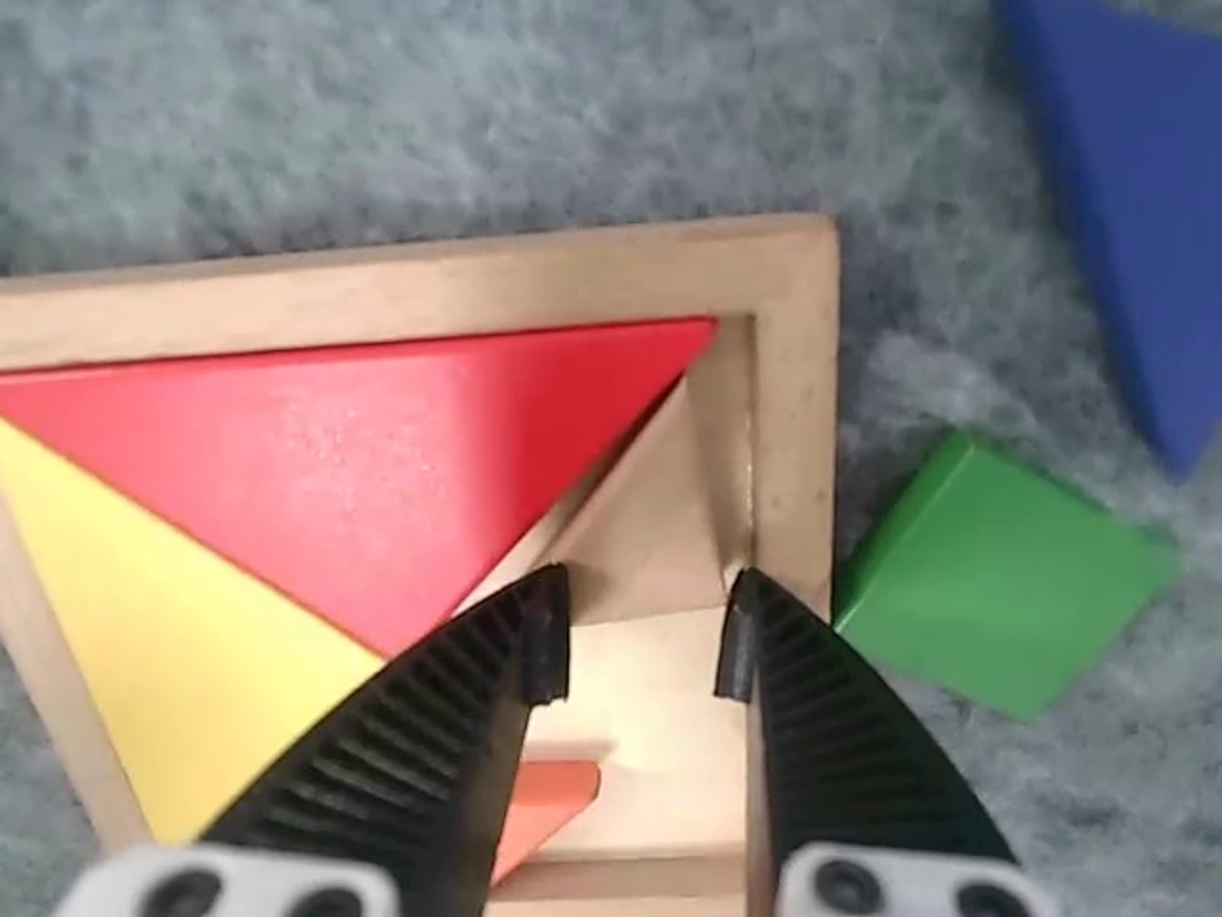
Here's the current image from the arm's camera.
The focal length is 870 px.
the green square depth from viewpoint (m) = 0.12
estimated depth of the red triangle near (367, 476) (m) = 0.12
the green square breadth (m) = 0.04
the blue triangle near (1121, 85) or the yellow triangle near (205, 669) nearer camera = blue triangle
